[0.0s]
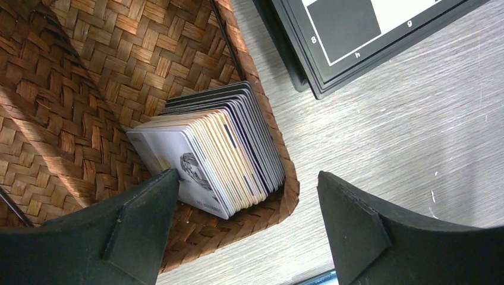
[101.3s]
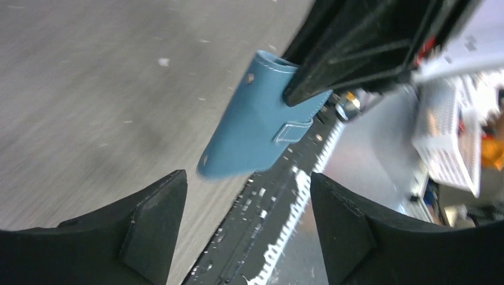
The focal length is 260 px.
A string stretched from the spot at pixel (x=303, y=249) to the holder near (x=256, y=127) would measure 34.9 centimetres.
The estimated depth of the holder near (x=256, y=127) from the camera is 17.8 centimetres.
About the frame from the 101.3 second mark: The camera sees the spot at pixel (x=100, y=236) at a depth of 6.4 centimetres.
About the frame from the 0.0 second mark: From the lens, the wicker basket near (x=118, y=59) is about 16.7 centimetres away.
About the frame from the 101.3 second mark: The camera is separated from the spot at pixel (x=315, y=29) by 15.4 centimetres.
